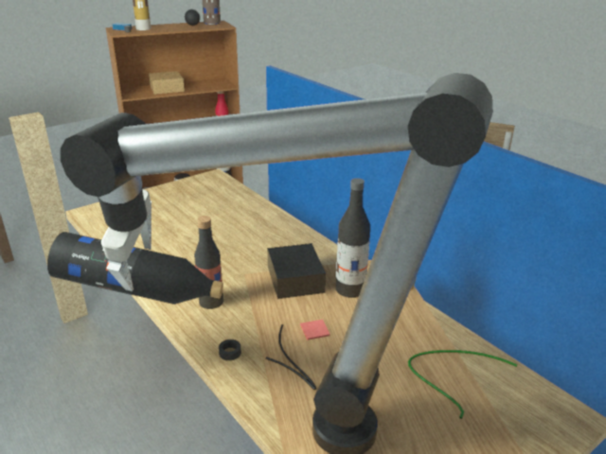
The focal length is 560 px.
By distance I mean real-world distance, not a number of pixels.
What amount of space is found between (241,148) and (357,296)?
0.752m

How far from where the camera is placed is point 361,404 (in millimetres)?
919

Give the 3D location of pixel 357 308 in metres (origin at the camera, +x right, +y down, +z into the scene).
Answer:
(0.084, 0.126, 0.868)

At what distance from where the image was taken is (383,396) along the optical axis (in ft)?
3.652

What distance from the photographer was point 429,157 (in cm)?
68.0

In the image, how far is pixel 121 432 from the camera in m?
2.134

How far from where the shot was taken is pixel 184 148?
29.05 inches

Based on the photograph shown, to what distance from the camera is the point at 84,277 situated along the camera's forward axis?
101.4 centimetres

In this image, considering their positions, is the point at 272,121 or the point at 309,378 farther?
the point at 309,378

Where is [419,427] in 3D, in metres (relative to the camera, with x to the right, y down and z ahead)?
(0.218, 0.373, 1.050)

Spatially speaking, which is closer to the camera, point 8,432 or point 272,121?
point 272,121

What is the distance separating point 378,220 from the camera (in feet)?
5.844

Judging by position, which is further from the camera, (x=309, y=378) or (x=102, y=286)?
(x=309, y=378)

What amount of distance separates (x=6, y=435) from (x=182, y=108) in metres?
1.537

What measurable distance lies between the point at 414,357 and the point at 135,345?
5.562 feet

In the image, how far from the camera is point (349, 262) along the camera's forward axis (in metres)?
1.340

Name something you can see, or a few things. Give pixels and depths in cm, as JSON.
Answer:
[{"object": "box", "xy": [295, 270], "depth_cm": 138.1}, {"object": "bottle", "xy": [144, 270], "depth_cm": 100.2}, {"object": "tile", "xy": [314, 329], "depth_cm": 127.7}]

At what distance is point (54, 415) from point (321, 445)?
160.6 centimetres
